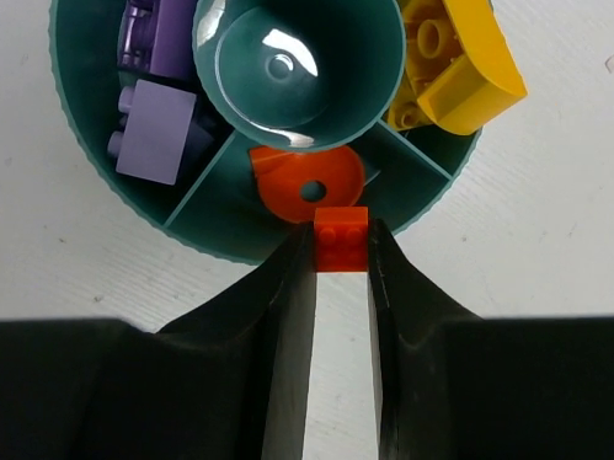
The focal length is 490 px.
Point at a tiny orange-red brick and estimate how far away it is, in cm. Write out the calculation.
Location: (342, 229)
Opposite edges: (341, 207), (341, 272)
Span in the image = 272 − 207 = 65 px
Actual span ≈ 1.9 cm
Distance from the camera = focal length × actual span ÷ span in the image = 490 × 1.9 ÷ 65 = 14.3 cm
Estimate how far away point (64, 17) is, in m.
0.149
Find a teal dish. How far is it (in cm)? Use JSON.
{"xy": [67, 105], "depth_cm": 14.8}
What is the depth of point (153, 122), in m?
0.159
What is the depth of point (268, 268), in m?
0.102
